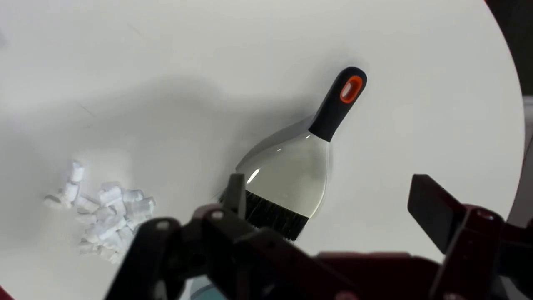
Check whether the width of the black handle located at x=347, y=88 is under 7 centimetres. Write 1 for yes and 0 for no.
1
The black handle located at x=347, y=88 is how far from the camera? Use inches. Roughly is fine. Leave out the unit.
15
